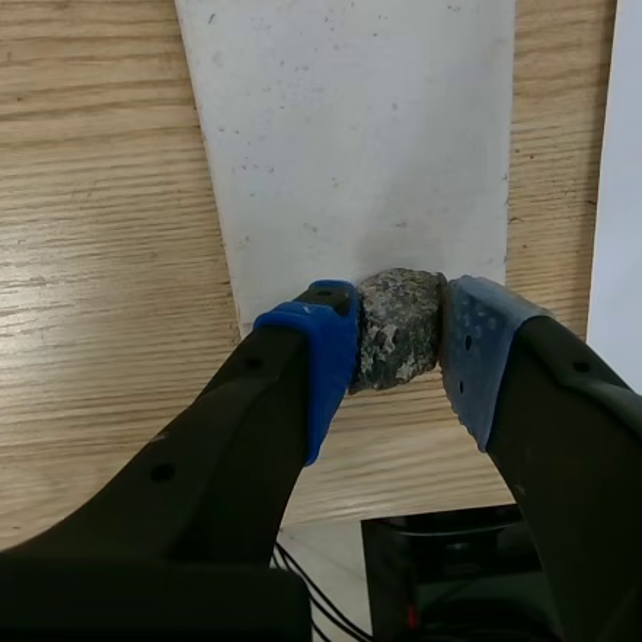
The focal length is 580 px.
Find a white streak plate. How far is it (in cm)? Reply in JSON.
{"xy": [353, 118], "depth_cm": 10.8}
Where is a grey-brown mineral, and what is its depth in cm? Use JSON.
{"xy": [399, 325], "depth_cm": 13.8}
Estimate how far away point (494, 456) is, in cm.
13.0
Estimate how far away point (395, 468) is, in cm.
16.8
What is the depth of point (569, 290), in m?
0.142
